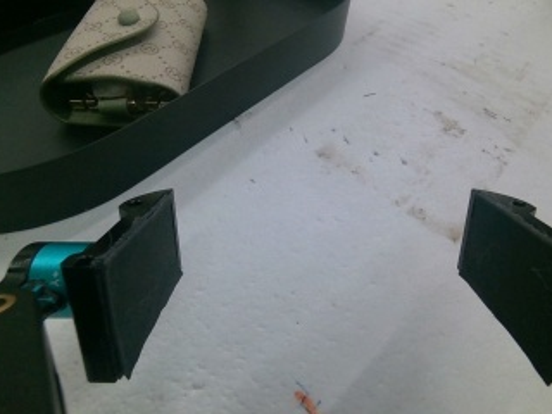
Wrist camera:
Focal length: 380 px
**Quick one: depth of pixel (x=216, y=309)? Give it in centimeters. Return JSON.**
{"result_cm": 13.2}

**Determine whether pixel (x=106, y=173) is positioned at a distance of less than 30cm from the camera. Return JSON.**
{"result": true}

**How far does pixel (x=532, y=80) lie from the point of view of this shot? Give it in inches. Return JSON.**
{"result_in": 9.5}

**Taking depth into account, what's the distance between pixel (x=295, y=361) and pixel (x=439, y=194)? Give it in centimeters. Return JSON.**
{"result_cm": 10.3}

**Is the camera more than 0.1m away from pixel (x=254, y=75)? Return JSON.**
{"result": true}

